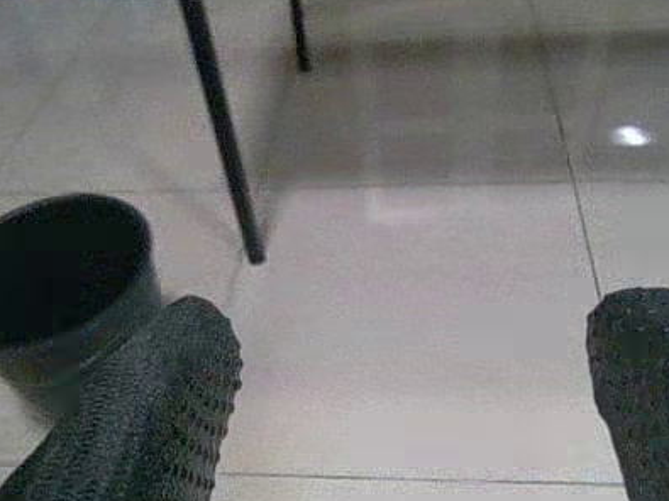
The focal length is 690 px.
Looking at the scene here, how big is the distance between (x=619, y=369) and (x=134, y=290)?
74.1cm

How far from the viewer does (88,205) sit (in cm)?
87.9

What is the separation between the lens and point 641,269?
100.6 cm

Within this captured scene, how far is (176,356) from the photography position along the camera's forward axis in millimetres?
81

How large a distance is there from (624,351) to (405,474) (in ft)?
2.59

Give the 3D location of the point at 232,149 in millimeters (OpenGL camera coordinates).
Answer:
(-138, 136, -957)

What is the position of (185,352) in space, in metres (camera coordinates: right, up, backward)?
(-0.018, -0.012, -0.083)

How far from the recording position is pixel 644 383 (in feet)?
0.27

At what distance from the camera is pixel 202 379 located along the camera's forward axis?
83 mm

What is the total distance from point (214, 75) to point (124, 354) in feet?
2.77

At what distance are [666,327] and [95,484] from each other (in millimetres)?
64

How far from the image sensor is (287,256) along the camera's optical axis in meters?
1.10

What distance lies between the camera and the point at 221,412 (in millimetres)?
93

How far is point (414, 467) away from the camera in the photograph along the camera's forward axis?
836 mm

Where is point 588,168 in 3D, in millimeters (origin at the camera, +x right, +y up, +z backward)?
(433, 139, -1173)

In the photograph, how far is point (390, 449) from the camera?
0.86 metres
